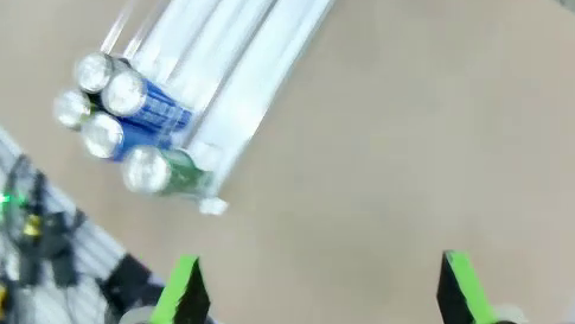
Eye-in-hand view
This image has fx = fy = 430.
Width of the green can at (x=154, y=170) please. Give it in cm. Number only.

4.7

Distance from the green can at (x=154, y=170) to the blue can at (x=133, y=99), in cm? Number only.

8.1

